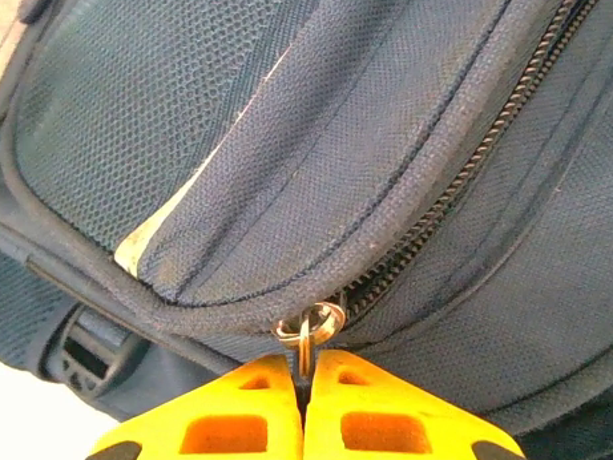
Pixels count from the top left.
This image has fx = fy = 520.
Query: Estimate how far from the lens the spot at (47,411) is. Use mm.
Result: 253 mm
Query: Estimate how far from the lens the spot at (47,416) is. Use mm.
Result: 253 mm
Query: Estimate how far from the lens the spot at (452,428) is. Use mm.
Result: 68 mm
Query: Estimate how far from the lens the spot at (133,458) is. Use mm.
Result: 62 mm
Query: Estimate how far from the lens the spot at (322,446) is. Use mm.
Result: 64 mm
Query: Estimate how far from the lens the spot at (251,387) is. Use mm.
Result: 81 mm
